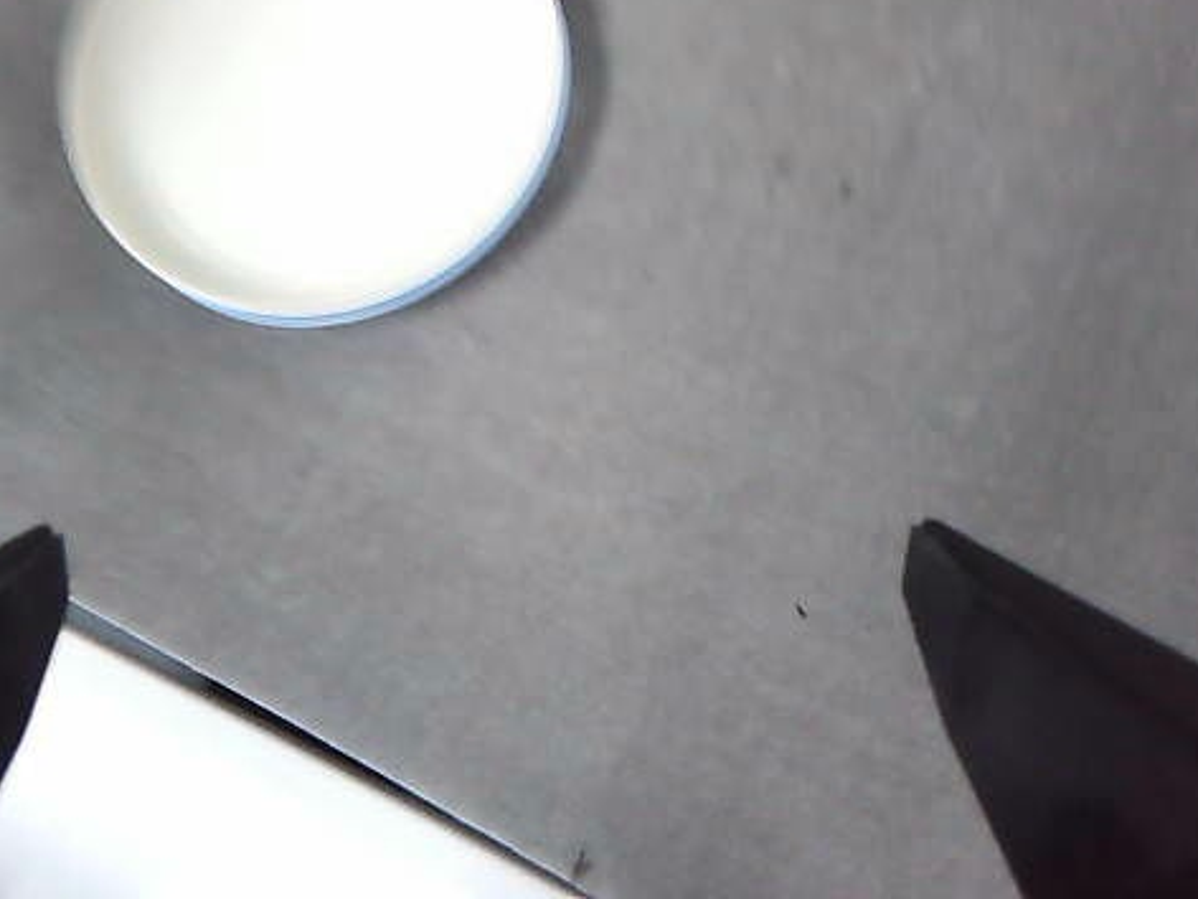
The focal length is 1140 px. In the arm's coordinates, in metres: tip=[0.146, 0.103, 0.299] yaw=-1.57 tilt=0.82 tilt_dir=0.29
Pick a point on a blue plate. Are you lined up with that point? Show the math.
Blue plate: pixel (491, 242)
Going straight down, the gripper lands at: (730, 710)
Offset right in the picture ≈ -0.074 m
Offset up in the picture ≈ 0.162 m
Picture right, in the arm's axes = (cos(yaw), sin(yaw)) = (cos(-1.57), sin(-1.57)) = (0.001, -1.000)
Picture up, in the arm's axes = (-sin(yaw), cos(yaw)) = (1.000, 0.001)
Move = offset right × picture right + offset up × picture up = -0.074 × (0.001, -1.000) + 0.162 × (1.000, 0.001) = (0.162, 0.074) m
Target = tip + move = (0.146, 0.103) + (0.162, 0.074) = (0.308, 0.177) m
Distance to move = √(0.162² + 0.074²) = 0.178 m
Lined up (within 0.02 m)? 0.178 ≥ 0.02, so no
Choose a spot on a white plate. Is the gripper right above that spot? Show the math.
White plate: pixel (313, 62)
Going straight down, the gripper lands at: (730, 710)
Offset right in the picture ≈ -0.152 m
Offset up in the picture ≈ 0.255 m
Picture right, in the arm's axes = (cos(yaw), sin(yaw)) = (cos(-1.57), sin(-1.57)) = (0.001, -1.000)
Picture up, in the arm's axes = (-sin(yaw), cos(yaw)) = (1.000, 0.001)
Move = offset right × picture right + offset up × picture up = -0.152 × (0.001, -1.000) + 0.255 × (1.000, 0.001) = (0.255, 0.152) m
Target = tip + move = (0.146, 0.103) + (0.255, 0.152) = (0.401, 0.255) m
Distance to move = √(0.255² + 0.152²) = 0.297 m
Lined up (within 0.02 m)? 0.297 ≥ 0.02, so no
